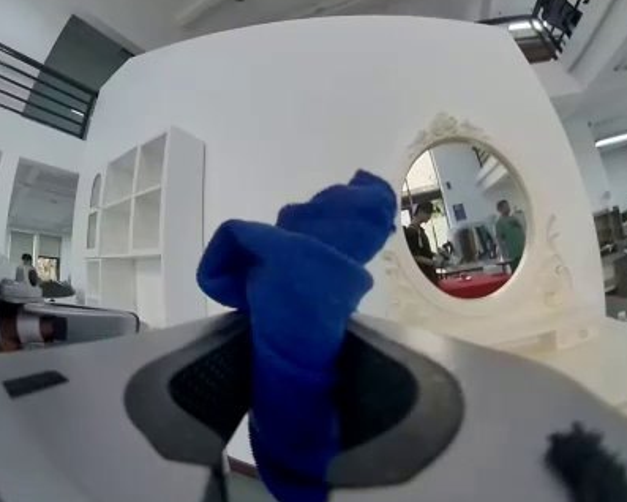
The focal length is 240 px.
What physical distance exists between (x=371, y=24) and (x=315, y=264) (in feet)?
4.529

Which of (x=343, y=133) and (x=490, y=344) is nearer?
(x=490, y=344)

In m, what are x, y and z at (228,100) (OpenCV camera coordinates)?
(-0.498, -0.855, 1.135)

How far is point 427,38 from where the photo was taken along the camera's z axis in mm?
754

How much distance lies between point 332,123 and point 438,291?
0.776m

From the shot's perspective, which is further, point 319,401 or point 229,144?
point 229,144

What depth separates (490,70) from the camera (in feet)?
2.211

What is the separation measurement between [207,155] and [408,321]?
1246 mm

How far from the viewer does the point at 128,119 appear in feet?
5.155

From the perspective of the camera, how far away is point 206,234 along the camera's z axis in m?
1.162

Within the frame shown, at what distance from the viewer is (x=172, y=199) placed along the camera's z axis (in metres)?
0.984

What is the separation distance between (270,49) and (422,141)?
3.414ft

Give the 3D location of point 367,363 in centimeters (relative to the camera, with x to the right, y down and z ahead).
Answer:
(2.0, 4.2, 8.7)

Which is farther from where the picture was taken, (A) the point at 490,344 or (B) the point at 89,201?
(B) the point at 89,201

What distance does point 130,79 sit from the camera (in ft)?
5.508

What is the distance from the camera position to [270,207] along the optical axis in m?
1.028

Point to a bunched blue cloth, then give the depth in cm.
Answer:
(300, 262), 9.1 cm

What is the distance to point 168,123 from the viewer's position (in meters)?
1.332
